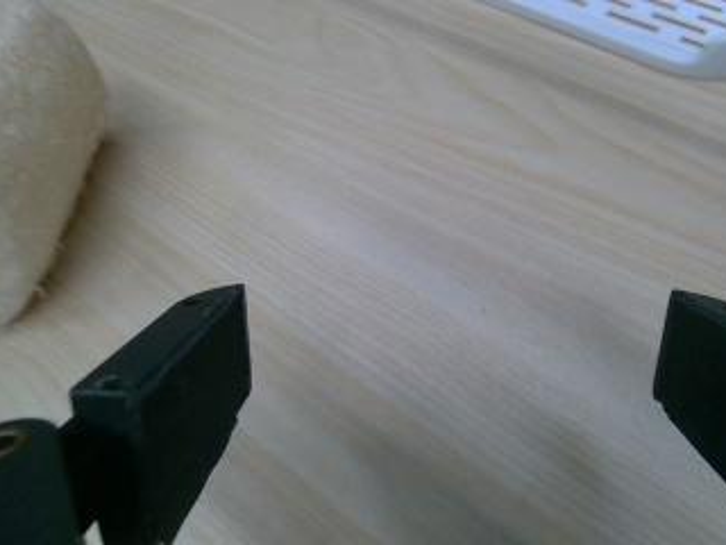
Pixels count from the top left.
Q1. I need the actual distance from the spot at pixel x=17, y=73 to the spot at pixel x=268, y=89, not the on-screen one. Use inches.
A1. Looks like 3.2 in.

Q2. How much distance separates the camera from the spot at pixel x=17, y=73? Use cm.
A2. It's about 14.1 cm away.

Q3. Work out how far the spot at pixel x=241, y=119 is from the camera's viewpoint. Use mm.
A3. About 190 mm from the camera.

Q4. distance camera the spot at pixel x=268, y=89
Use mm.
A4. It's 197 mm away.

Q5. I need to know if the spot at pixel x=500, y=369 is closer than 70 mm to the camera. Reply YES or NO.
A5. NO

